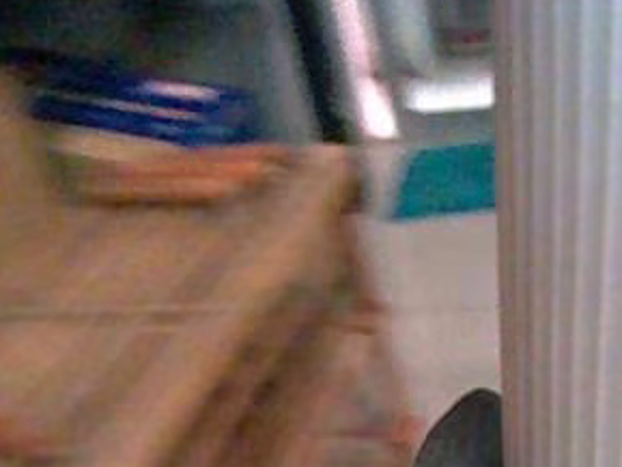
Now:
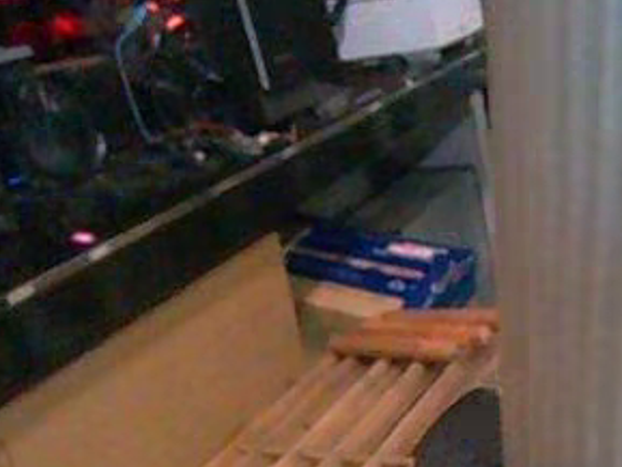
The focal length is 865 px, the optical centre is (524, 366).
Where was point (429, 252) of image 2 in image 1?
[201, 93]
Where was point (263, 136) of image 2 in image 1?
out of view
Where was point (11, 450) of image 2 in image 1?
out of view
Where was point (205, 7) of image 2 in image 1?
out of view
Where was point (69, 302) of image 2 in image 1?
out of view
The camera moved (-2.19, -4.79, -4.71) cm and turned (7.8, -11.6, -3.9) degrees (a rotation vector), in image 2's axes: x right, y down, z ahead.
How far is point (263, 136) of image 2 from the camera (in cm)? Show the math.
Same point in image 1: out of view, so can't triangulate
Depth ≈ 97.9 cm
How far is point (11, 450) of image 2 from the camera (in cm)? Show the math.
Same point in image 1: out of view, so can't triangulate
Depth ≈ 65.0 cm
